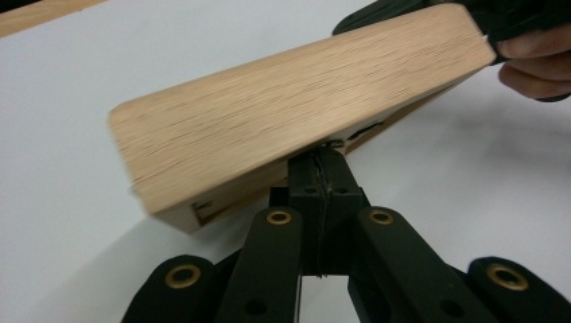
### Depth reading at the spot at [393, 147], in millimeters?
221 mm

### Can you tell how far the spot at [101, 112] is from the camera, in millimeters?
229 mm

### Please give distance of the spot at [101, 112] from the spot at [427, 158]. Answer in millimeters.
253 mm

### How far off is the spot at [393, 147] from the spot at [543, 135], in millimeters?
128 mm

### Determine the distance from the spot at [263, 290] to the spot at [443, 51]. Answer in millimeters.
118 mm

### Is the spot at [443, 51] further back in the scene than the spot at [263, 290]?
yes

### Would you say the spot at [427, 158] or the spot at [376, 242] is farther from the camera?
the spot at [427, 158]

